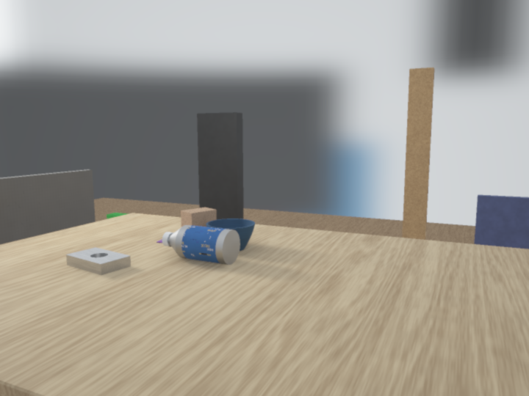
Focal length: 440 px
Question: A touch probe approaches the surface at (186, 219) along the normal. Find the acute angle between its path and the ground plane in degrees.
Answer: About 0°

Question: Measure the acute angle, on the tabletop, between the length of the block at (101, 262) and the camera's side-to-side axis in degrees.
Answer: About 35°

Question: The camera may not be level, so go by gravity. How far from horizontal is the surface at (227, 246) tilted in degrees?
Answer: About 90°

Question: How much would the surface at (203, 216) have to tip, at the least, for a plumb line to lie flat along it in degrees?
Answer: About 0°

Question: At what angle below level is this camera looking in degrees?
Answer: About 8°

